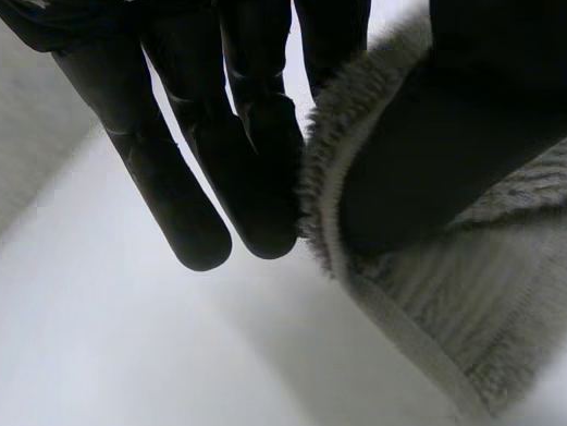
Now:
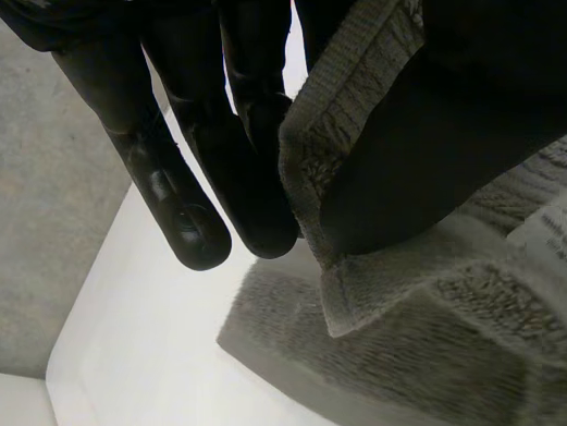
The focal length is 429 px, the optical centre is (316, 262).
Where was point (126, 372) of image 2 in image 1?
[17, 386]
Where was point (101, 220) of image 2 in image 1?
[32, 184]
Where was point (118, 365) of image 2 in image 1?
[8, 373]
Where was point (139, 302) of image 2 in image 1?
[54, 301]
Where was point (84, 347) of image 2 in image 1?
out of view
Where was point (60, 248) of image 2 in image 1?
out of view
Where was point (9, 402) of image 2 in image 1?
out of view
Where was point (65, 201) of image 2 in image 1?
out of view
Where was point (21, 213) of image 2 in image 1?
out of view
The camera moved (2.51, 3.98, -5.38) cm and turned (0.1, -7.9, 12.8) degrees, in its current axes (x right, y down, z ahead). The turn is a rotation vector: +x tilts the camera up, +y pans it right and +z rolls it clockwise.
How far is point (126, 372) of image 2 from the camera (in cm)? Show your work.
Match in image 1: (17, 386)
Lens distortion: small
Without the rotation = (17, 386) rotated by (-0.1, 7.9, -12.8) degrees = (128, 430)
Parallax in y = 430 - 372 = 58 px
Pixels from centre = 430 - 262 = 168 px
Depth = (focal length · move down - pixels from centre · move ahead) / parallax = (429 · 3.98 - 168 · (-5.38)) / 58 = (1707.42 - (-903.84)) / 58 = 2611.26 / 58 = 45.0 cm
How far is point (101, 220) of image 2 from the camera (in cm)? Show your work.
Match in image 1: (32, 184)
Lens distortion: small
Without the rotation = (32, 184) rotated by (-0.1, 7.9, -12.8) degrees = (101, 244)
Parallax in y = 244 - 220 = 24 px
Pixels from centre = 244 - 262 = -18 px
Depth = (focal length · move down - pixels from centre · move ahead) / parallax = (429 · 3.98 - (-18) · (-5.38)) / 24 = (1707.42 - 96.84) / 24 = 1610.58 / 24 = 67.1 cm
